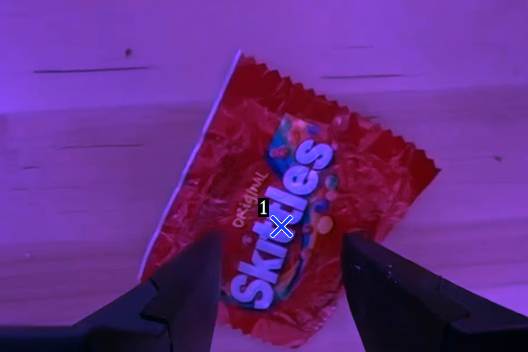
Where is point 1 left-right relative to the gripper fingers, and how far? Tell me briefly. 0.3cm left to line up with point 1.
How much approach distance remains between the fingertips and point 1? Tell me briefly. Approx. 0.7cm.
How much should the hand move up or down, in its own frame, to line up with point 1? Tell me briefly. Looks like 0.5cm up.
